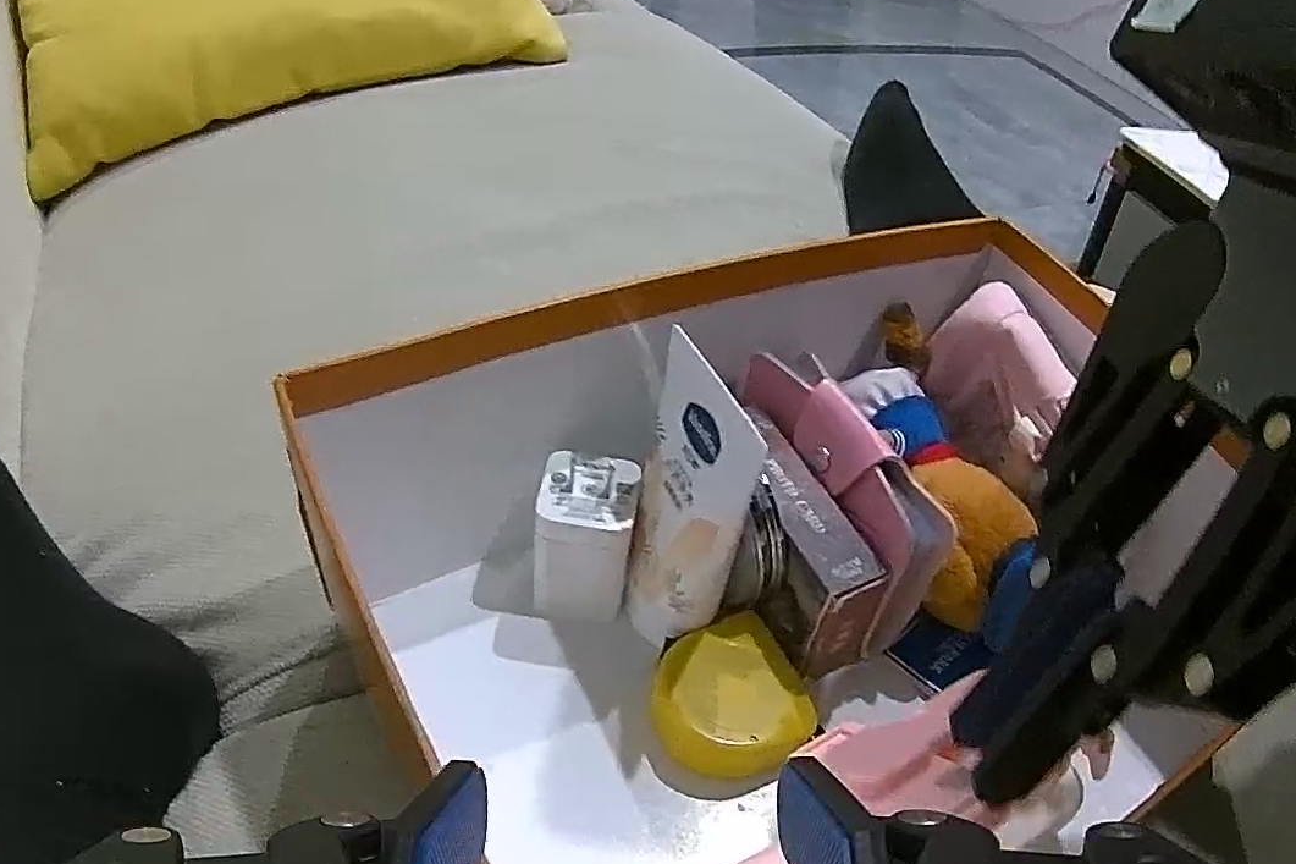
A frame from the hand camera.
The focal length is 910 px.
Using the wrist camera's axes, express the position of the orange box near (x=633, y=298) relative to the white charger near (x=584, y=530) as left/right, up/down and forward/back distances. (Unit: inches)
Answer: right by 0.6, then up by 2.9, then back by 0.6
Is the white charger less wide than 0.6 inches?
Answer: no
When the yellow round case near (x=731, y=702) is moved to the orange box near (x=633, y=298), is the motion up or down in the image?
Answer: up
